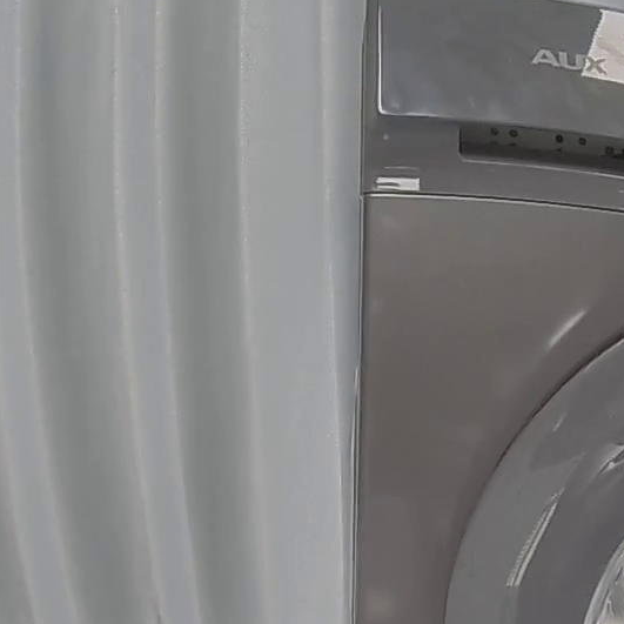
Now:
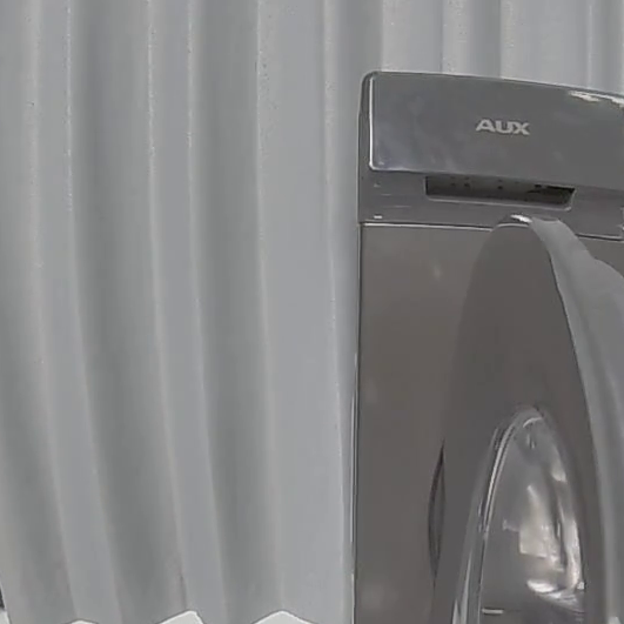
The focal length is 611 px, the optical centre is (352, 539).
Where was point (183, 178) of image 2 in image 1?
[153, 156]
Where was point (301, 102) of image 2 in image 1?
[292, 67]
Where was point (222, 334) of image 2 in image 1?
[199, 340]
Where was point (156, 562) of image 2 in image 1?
[129, 600]
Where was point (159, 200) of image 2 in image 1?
[125, 183]
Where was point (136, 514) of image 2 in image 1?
[105, 547]
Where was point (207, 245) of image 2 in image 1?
[180, 235]
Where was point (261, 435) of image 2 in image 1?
[246, 457]
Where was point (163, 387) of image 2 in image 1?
[132, 402]
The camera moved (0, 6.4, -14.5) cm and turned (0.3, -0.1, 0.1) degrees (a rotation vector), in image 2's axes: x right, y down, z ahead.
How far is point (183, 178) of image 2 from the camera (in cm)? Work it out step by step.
In image 1: (153, 156)
Lens distortion: too large to triangulate
Depth by eye: about 86.7 cm
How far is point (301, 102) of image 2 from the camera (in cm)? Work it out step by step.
In image 1: (292, 67)
Lens distortion: too large to triangulate
Depth by eye: about 83.7 cm
